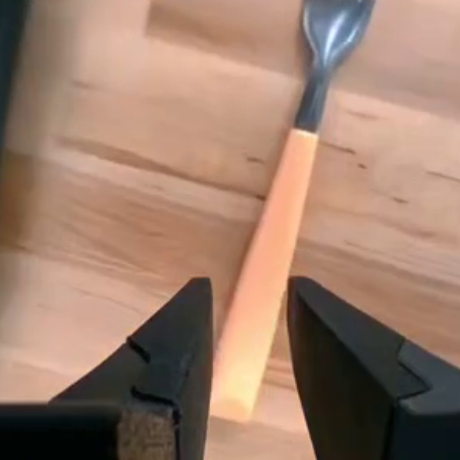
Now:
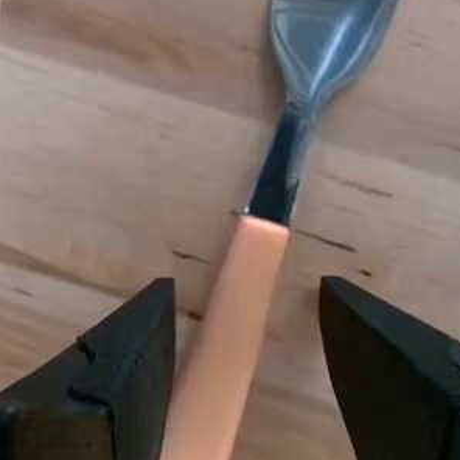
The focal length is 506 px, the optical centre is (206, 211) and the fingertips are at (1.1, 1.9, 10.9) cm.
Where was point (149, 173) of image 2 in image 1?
[233, 109]
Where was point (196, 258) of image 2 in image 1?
[261, 161]
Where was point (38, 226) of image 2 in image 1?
[166, 145]
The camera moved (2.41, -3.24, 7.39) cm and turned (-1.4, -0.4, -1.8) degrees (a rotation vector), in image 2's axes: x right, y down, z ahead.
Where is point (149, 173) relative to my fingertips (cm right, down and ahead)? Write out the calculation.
Match in image 1: (233, 109)
Lens distortion: small
With the camera's turn undone = (233, 109) rotated by (1.4, 0.4, 1.8) degrees = (240, 97)
Parallax in x = 240 − 149 = 91 px
Pixels from centre = 240 − 206 = 34 px
Depth = (focal length × move right − pixels from centre × move ahead) / parallax = (506 × 2.41 − 34 × 7.39) / 91 = (1219.46 − 251.26) / 91 = 968.2 / 91 = 10.6 cm
Right of the camera = (x − centre x) × depth / focal length = (149 − 206) × 10.6 / 506 = -1.2 cm
Down from the camera = (y − centre y) × depth / focal length = (173 − 211) × 10.6 / 506 = -0.8 cm
From the fingertips = (right, down, depth) − fingertips = (-1.2, -0.8, 10.6) − (1.1, 1.9, 10.9) = (-2.3, -2.7, -0.3) cm
Between the fingers? no
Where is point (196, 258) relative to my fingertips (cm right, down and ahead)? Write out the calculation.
Match in image 1: (261, 161)
Lens distortion: small
With the camera's turn undone = (261, 161) rotated by (1.4, 0.4, 1.8) degrees = (266, 150)
Parallax in y = 150 − 258 = -108 px
Pixels from centre = 150 − 211 = -61 px
Depth = (focal length × move down − pixels from centre × move ahead) / parallax = (506 × (-3.24) − (-61) × 7.39) / (-108) = (-1639.44 − (-450.79)) / (-108) = -1188.65 / (-108) = 11.0 cm
Right of the camera = (x − centre x) × depth / focal length = (196 − 206) × 11.0 / 506 = -0.2 cm
Down from the camera = (y − centre y) × depth / focal length = (258 − 211) × 11.0 / 506 = 1.0 cm
From the fingertips = (right, down, depth) − fingertips = (-0.2, 1.0, 11.0) − (1.1, 1.9, 10.9) = (-1.3, -0.9, 0.1) cm
Between the fingers? yes
